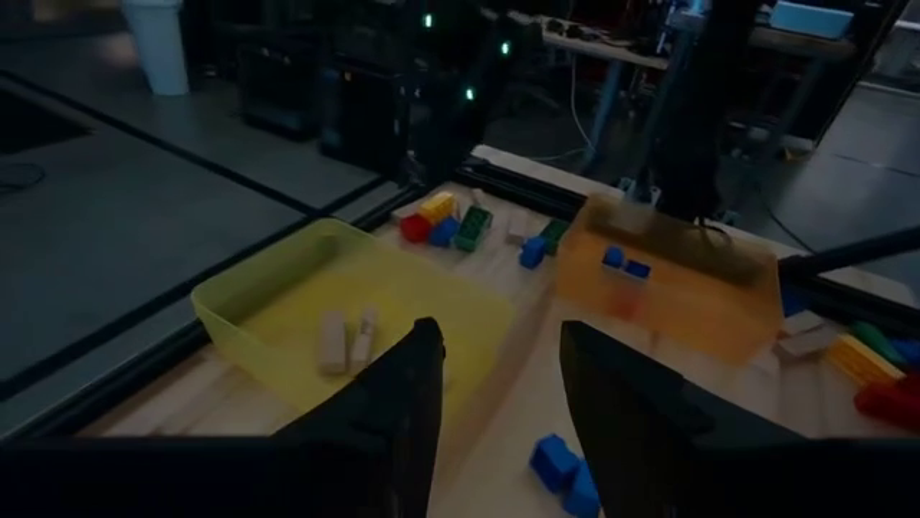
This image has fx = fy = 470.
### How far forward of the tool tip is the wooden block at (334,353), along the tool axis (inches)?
11.2 in

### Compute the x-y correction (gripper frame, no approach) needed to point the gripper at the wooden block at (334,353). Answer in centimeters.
Left: 13.2 cm / down: 17.3 cm

